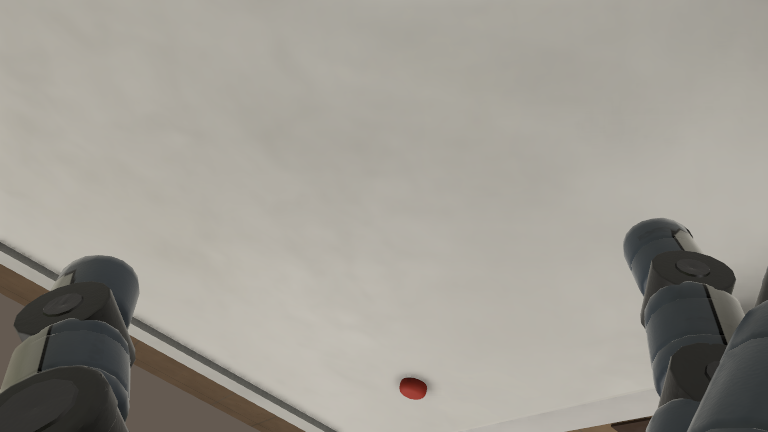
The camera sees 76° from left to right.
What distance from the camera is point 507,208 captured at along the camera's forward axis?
19.9cm

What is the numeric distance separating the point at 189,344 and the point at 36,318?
281mm

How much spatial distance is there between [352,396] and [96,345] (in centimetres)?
28.4

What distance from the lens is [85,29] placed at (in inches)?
7.47

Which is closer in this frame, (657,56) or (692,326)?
(692,326)

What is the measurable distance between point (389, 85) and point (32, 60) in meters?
0.16

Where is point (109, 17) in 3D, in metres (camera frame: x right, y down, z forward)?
(-0.102, -0.074, 0.183)

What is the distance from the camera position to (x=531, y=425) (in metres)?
0.37

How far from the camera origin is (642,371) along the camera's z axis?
9.95 inches

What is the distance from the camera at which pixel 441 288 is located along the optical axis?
0.808ft

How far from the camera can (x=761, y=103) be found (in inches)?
5.78

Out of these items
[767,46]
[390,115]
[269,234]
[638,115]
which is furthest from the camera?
[269,234]

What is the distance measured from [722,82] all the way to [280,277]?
0.22 metres

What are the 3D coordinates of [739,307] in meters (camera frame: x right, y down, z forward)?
(0.071, 0.018, 0.098)

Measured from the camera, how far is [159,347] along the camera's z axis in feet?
1.23

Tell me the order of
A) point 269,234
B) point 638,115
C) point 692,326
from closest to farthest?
point 692,326 < point 638,115 < point 269,234

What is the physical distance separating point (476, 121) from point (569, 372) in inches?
6.60

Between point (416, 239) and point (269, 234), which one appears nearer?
point (416, 239)

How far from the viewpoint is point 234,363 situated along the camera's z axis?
0.37m

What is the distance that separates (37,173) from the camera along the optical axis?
264 mm

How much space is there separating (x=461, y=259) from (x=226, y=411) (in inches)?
128.16

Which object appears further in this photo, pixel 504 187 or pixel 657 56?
pixel 504 187

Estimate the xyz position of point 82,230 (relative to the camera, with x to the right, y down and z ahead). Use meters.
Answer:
(-0.180, 0.009, 0.293)
